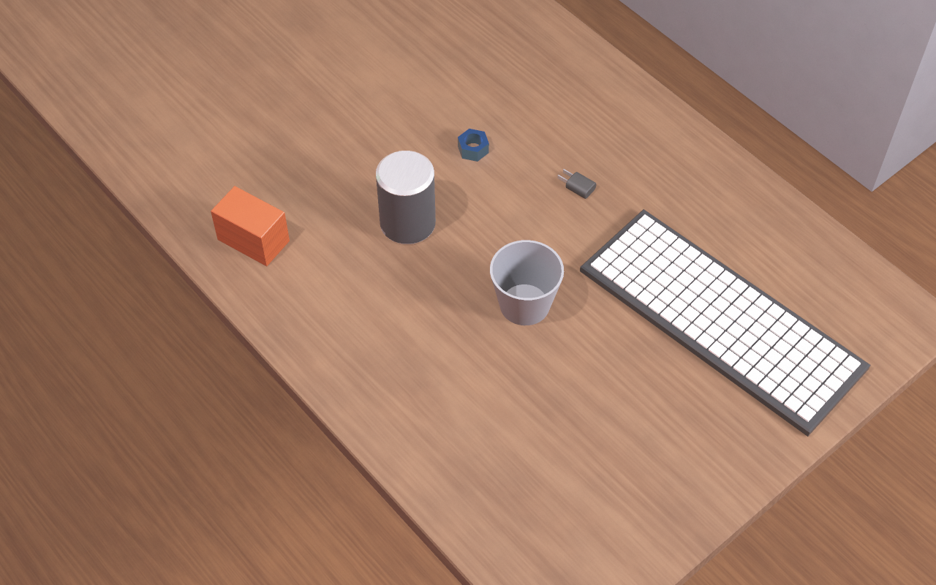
Going straight from the spot at pixel 752,431 to the can at 406,197 covers 0.5 m.
The z-distance from the camera to the keyboard at 726,321 is 1.7 m.
The distance from the camera to the spot at pixel 738,289 is 1.8 m.
The nut at 473,138 sits 1.9 m from the camera.
The cup at 526,280 appears at a camera distance of 1.8 m.
The distance from the camera to the can at 406,197 is 1.7 m.
From the viewpoint of this photo, the spot at pixel 534,310 is 1.7 m away.
From the lens, the spot at pixel 850,316 is about 1.8 m away.
